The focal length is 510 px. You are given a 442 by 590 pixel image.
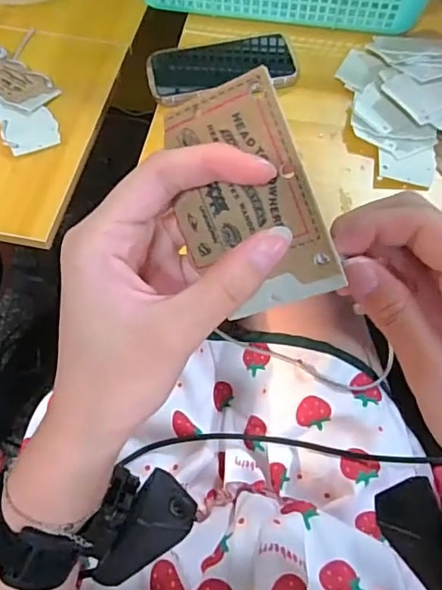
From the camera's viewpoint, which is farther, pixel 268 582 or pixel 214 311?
pixel 268 582

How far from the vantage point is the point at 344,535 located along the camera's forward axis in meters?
0.37

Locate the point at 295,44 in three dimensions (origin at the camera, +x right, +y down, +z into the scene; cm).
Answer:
(8.6, -28.9, 57.5)

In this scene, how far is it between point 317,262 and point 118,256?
7.5 centimetres

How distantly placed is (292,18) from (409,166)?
23.5 cm

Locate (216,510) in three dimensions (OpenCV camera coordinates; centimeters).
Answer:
(-0.3, 16.7, 40.2)

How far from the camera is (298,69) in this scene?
1.805 ft

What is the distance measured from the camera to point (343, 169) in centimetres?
50.0

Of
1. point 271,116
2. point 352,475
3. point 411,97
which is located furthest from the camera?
point 411,97

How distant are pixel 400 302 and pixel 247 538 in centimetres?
22.3

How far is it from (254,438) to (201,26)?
1.539ft

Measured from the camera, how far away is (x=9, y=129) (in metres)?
0.55

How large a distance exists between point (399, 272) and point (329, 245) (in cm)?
5.9

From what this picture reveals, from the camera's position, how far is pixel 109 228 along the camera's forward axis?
180 mm

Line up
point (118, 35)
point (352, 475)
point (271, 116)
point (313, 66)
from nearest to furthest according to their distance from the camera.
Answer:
point (271, 116), point (352, 475), point (313, 66), point (118, 35)

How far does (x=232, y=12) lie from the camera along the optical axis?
23.00 inches

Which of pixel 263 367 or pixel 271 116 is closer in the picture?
pixel 271 116

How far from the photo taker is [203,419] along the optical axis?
48.4 centimetres

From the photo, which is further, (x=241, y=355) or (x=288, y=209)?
(x=241, y=355)

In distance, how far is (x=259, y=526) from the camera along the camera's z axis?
34.2cm

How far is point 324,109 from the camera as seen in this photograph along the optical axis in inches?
20.82

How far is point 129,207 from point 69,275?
0.114 ft

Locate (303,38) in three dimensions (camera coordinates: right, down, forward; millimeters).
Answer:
(97, -301, 584)
